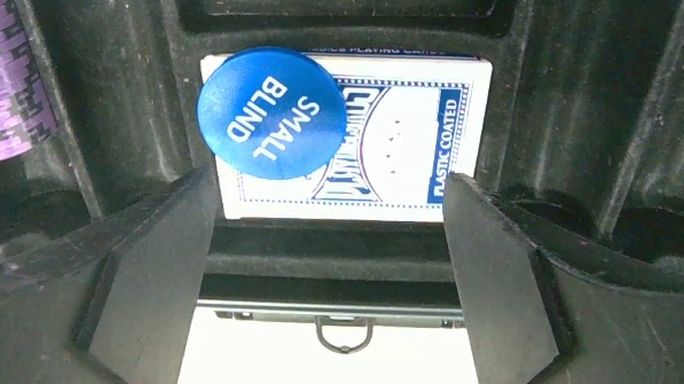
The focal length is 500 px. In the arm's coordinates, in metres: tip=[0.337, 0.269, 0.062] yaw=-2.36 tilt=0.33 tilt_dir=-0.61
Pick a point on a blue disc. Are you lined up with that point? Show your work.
Blue disc: at (272, 118)
Where the gripper would land: (331, 143)
Offset right in the image ≈ -0.019 m
Offset up in the image ≈ 0.009 m
Image right, in the arm's axes = (cos(yaw), sin(yaw)) = (cos(-2.36), sin(-2.36)) = (-0.710, -0.704)
Image up, in the arm's axes = (-sin(yaw), cos(yaw)) = (0.704, -0.710)
Move = offset right × image right + offset up × image up = -0.019 × (-0.710, -0.704) + 0.009 × (0.704, -0.710) = (0.020, 0.007) m
New position = tip + move = (0.337, 0.269) + (0.020, 0.007) = (0.357, 0.276) m
Length of the move = √(0.020² + 0.007²) = 0.021 m
Lined up (within 0.02 m)? 0.021 ≥ 0.02, so no
